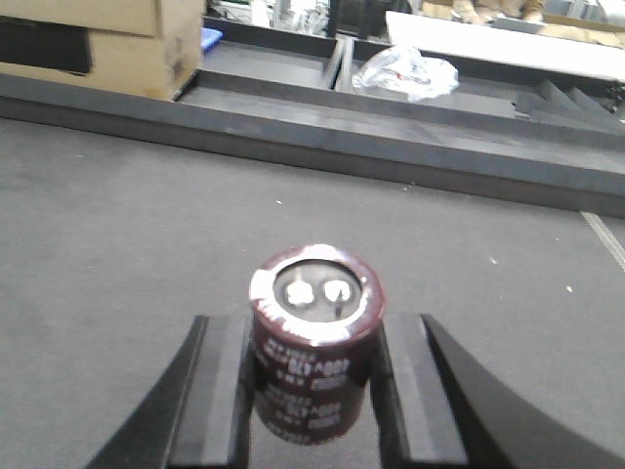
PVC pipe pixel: not in the image
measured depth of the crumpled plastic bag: 138.1 centimetres
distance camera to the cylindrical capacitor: 10.8 centimetres
